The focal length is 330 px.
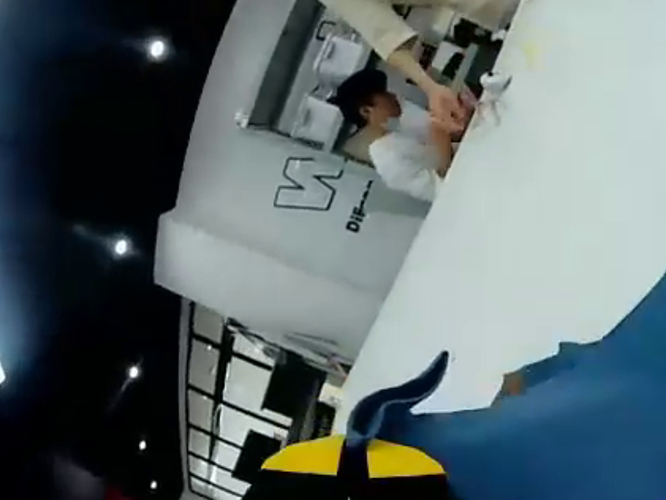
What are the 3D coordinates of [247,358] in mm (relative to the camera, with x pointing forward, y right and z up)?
(3904, -1069, -1326)

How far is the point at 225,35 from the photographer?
2340mm

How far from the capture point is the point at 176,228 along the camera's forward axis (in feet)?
8.95

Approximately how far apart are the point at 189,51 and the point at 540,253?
3.02m

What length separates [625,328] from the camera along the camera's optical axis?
0.503 feet

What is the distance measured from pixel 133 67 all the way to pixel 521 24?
2504mm

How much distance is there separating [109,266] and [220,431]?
10.845ft

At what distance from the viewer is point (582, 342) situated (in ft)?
0.66

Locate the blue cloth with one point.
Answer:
[641,412]

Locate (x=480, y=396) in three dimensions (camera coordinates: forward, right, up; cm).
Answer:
(31.7, 16.2, -15.8)

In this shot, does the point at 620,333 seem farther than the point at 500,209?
No

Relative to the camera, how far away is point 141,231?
278.2 centimetres

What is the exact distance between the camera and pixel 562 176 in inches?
12.31

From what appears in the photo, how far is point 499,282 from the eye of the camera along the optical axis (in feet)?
1.27

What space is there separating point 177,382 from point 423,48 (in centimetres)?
491.2

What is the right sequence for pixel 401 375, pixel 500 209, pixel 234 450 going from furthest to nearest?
1. pixel 234 450
2. pixel 401 375
3. pixel 500 209

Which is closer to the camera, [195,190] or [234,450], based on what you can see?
[195,190]

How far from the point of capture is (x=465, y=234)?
0.58 meters
